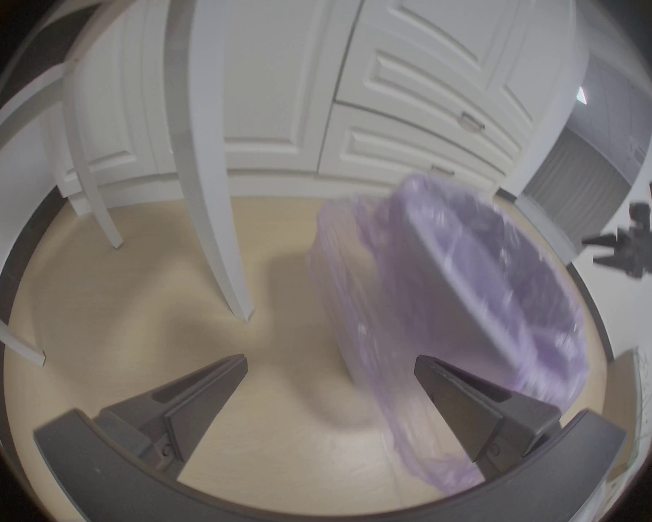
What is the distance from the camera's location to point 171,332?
0.221 m

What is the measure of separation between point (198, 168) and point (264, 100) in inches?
13.20

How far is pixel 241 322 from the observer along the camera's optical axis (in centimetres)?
26.1

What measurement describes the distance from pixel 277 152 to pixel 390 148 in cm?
28.6

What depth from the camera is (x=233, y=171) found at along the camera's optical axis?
0.401 meters

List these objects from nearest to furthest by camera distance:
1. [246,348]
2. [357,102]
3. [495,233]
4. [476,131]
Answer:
[495,233]
[246,348]
[357,102]
[476,131]

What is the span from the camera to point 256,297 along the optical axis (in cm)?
29.4

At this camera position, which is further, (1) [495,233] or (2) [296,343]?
(2) [296,343]

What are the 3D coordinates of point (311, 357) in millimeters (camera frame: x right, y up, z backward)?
(-22, -140, -251)

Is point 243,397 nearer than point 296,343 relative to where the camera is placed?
Yes

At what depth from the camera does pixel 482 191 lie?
0.595 m

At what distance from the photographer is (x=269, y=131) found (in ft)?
1.142

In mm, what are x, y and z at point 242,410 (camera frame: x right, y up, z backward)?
(-108, -191, -185)

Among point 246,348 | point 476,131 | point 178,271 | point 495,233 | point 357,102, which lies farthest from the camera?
point 476,131

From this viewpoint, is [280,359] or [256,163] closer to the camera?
[280,359]

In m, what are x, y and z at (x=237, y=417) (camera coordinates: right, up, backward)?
(-0.113, -0.198, -0.178)

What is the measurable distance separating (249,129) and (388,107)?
31.5 centimetres

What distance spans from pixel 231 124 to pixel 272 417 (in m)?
0.519

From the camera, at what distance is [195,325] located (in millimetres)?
239

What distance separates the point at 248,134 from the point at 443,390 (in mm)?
485

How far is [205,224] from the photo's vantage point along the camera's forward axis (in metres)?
0.125

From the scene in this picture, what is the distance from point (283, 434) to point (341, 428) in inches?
2.99

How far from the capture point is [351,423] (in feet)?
0.656
